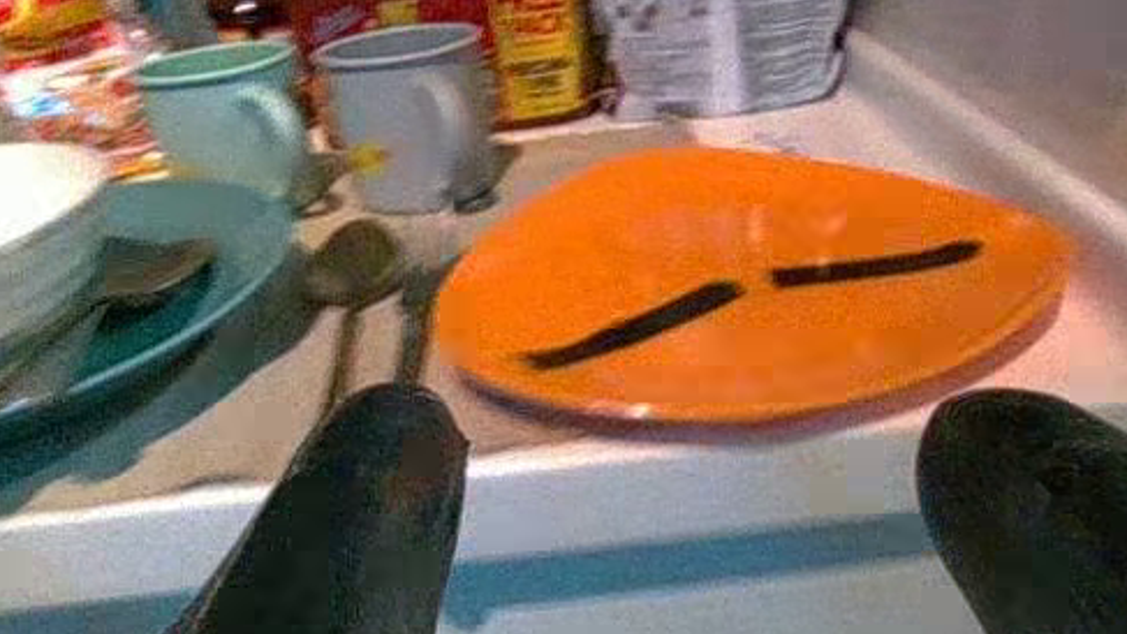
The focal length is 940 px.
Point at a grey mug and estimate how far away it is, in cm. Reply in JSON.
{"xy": [410, 100], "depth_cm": 42.9}
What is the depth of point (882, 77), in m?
0.51
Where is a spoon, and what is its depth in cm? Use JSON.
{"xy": [348, 264], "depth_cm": 38.9}
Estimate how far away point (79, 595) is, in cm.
27.9
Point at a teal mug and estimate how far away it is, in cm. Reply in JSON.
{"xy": [232, 109], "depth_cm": 43.6}
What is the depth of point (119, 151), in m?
0.55
